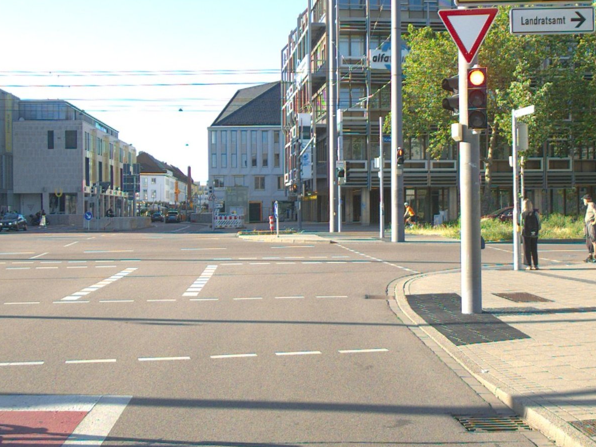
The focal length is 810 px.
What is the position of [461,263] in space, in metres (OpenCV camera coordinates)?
(4.26, 0.98, 21.09)

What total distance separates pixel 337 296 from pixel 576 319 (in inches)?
168

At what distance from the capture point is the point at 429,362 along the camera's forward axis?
8.06 m

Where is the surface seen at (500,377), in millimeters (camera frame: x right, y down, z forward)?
(1809, 1309, 7252)

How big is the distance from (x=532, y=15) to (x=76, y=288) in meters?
9.04

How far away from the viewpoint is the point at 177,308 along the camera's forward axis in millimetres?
11887

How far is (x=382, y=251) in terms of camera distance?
2461 centimetres

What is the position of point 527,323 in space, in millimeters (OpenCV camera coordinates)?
(2877, 1192, 10160)

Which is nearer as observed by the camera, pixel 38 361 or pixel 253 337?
pixel 38 361

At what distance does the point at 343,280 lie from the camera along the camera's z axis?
16009 millimetres

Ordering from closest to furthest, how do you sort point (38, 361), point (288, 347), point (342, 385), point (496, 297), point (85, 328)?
point (342, 385) < point (38, 361) < point (288, 347) < point (85, 328) < point (496, 297)

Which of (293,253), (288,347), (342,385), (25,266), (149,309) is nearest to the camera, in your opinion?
(342,385)

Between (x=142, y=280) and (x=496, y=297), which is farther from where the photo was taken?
(x=142, y=280)

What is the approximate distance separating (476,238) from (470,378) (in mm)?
23377

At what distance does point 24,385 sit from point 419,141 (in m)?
62.6

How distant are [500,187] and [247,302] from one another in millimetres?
62035

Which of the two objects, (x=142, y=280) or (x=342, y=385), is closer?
(x=342, y=385)

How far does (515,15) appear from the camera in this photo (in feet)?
36.1

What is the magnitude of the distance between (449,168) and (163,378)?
2416 inches

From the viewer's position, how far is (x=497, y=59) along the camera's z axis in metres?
55.8

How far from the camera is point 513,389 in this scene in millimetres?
6608

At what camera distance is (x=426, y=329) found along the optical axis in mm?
10001

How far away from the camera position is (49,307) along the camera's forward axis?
11.9 m
